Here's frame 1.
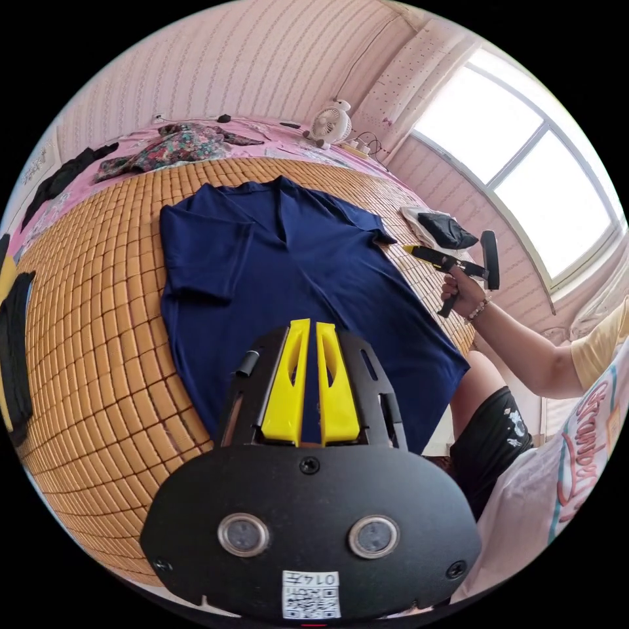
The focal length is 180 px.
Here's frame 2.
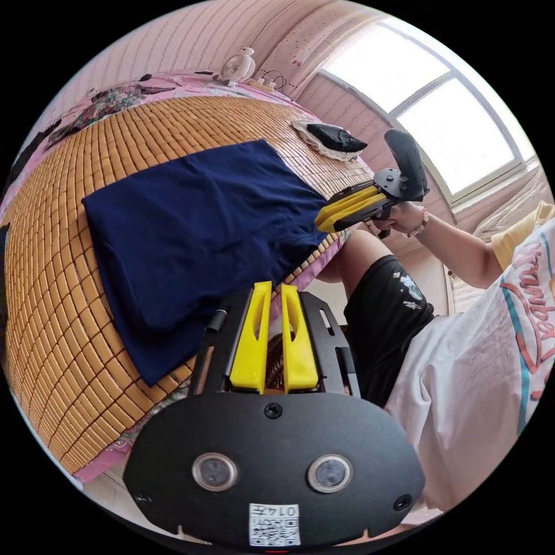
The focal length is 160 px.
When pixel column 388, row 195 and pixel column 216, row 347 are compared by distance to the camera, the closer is pixel column 216, row 347.
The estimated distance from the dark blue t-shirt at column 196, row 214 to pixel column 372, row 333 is 0.370 m.
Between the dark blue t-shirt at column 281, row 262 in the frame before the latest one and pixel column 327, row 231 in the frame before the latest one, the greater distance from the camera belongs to pixel column 327, row 231 in the frame before the latest one.
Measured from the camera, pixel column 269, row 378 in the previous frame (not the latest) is 0.078 m away.
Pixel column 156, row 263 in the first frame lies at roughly 0.185 m from the camera.
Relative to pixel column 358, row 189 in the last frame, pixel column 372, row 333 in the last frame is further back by 0.079 m.
